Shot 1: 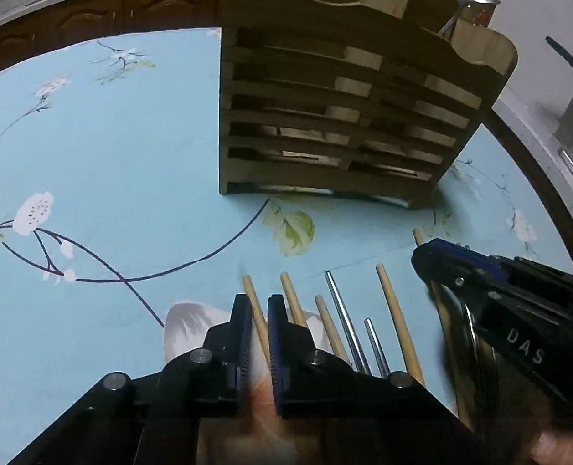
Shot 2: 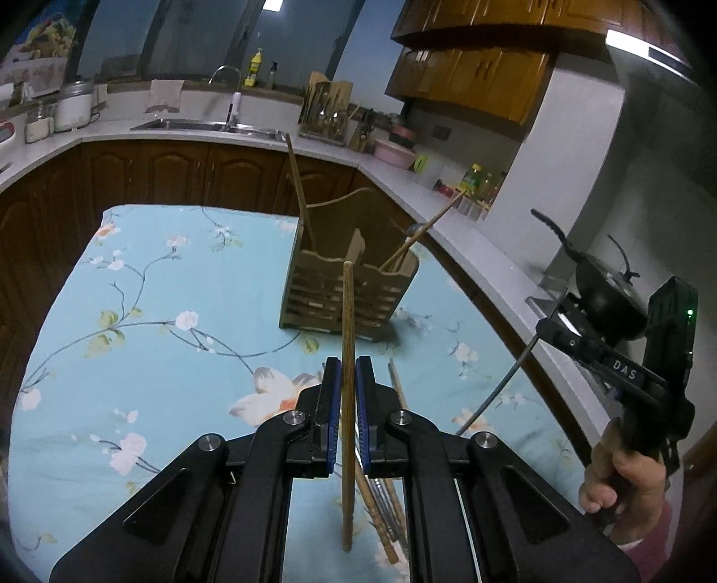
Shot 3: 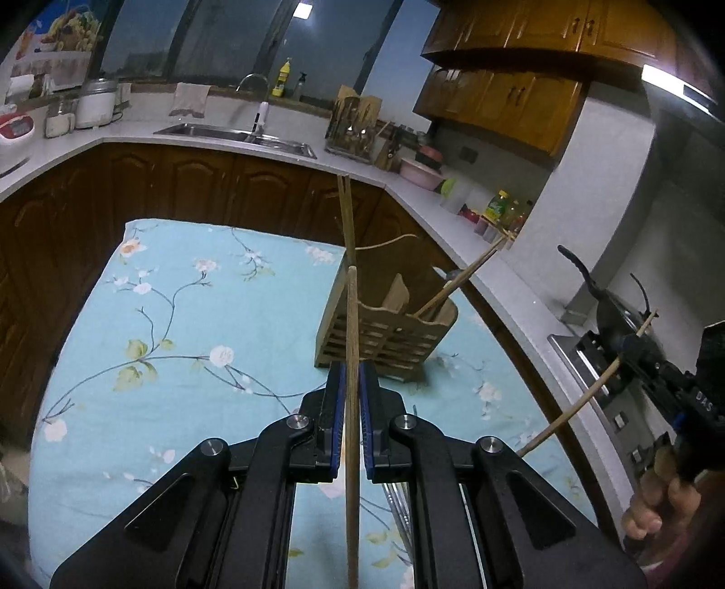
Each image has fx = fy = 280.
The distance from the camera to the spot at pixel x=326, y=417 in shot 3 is 8.9 centimeters.
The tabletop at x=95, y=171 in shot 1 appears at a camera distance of 14.6 centimeters.
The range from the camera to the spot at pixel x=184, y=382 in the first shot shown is 6.7 centimeters.
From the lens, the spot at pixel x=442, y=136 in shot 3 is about 178.7 centimeters away.
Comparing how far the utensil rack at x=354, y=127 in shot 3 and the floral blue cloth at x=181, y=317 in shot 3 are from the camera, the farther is the utensil rack.
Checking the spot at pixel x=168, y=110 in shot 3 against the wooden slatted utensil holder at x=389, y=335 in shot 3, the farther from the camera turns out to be the spot at pixel x=168, y=110 in shot 3.
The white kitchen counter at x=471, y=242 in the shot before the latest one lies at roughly 80.7 centimeters from the camera.
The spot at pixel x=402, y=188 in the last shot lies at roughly 133.7 centimeters from the camera.
